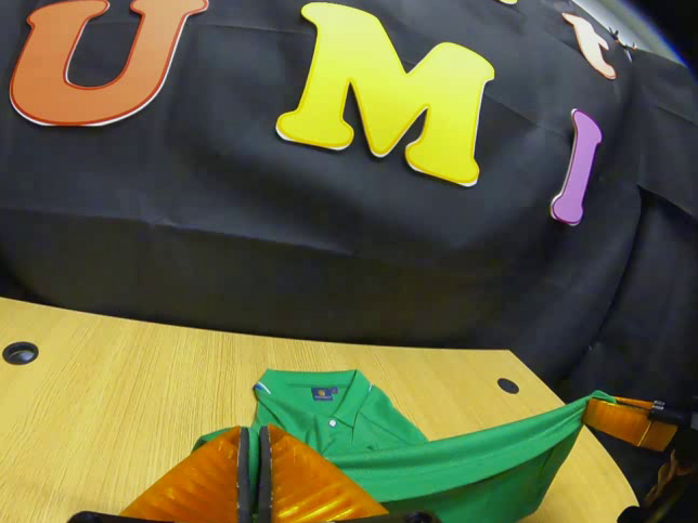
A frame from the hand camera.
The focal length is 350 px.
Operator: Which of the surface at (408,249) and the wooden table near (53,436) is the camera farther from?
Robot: surface at (408,249)
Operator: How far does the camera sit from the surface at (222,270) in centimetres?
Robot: 47.1
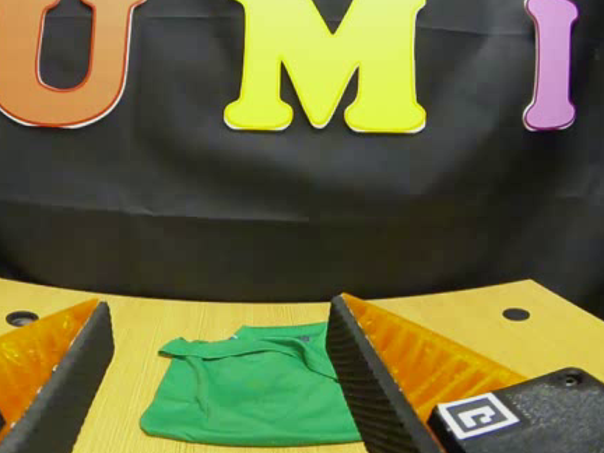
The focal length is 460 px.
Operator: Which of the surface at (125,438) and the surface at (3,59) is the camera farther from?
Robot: surface at (3,59)
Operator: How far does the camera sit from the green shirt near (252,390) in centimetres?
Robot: 49.2
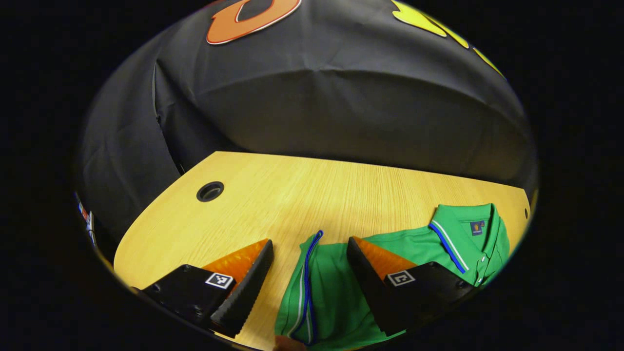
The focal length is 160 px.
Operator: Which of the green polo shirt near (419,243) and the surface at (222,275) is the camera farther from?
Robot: green polo shirt near (419,243)
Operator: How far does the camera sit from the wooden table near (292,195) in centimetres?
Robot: 20.1
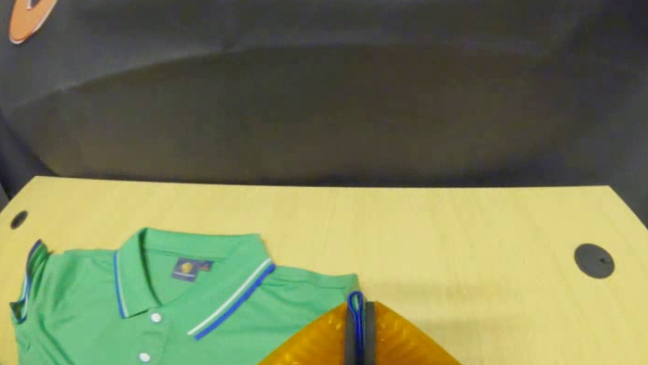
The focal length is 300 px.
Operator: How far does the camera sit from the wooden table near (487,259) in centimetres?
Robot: 23.6
